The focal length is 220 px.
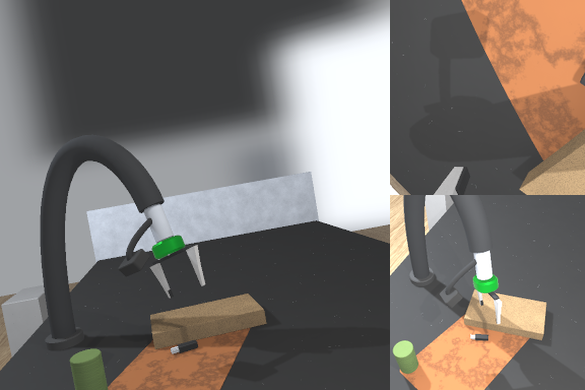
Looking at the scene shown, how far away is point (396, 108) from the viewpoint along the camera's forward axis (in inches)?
16.89

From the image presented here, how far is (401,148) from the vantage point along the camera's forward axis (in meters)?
0.512

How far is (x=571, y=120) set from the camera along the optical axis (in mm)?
221

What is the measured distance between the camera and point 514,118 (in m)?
0.265
